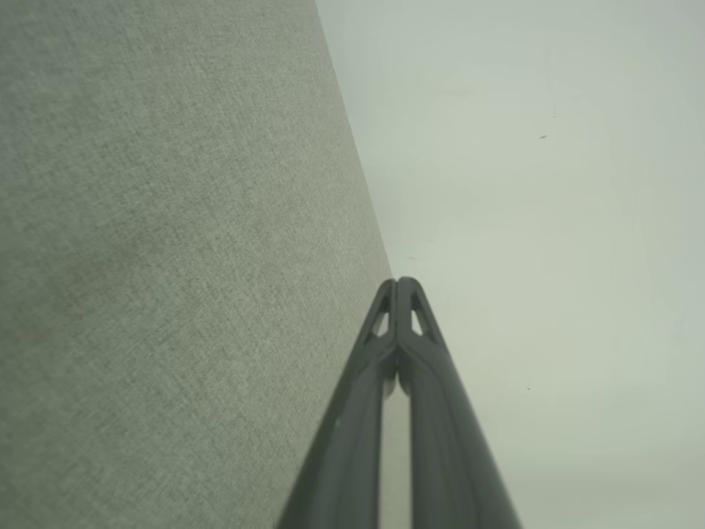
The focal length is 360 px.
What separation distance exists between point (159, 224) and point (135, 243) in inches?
0.61

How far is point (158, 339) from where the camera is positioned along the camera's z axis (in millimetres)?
164

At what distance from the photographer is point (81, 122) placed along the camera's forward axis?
0.485 ft

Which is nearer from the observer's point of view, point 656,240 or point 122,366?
point 122,366

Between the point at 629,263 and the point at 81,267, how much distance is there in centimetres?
57.2

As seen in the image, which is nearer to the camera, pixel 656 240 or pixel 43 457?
pixel 43 457

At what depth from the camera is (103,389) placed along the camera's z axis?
14.0 centimetres

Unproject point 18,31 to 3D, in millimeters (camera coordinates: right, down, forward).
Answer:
(-117, -81, 131)

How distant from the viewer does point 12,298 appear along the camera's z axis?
4.76 inches

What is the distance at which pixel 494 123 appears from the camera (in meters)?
0.447

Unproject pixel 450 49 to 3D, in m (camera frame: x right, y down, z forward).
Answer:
(0.119, -0.261, 0.425)

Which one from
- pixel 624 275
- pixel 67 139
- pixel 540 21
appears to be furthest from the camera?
pixel 624 275

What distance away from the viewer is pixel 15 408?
117 millimetres

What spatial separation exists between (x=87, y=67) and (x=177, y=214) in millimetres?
67

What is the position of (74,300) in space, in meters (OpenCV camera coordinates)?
(-0.101, 0.013, 0.137)

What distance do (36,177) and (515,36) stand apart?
0.468 m

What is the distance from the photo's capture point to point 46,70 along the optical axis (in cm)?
13.8

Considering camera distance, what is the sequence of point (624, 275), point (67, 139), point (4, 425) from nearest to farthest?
point (4, 425) → point (67, 139) → point (624, 275)

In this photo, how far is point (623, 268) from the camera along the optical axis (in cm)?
45.2

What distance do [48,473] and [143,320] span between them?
0.061 meters

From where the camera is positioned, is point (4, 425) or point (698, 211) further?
point (698, 211)

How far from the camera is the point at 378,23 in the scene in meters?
0.435

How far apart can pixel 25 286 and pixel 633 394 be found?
0.701 meters
